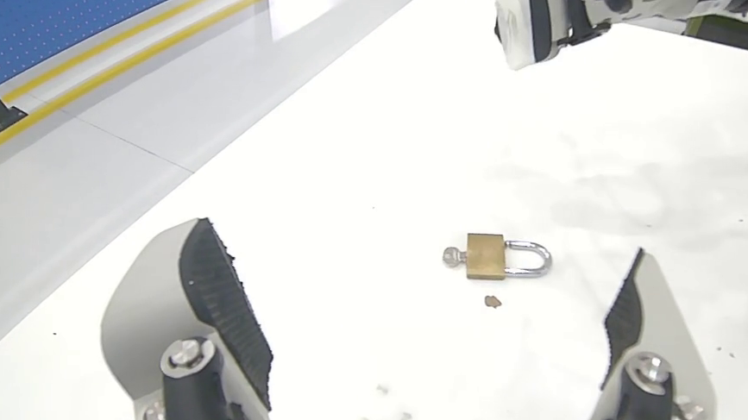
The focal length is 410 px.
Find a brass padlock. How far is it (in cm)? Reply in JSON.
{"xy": [484, 258], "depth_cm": 35.3}
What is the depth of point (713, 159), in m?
0.45
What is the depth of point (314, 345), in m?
0.31
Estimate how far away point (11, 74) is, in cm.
151.2
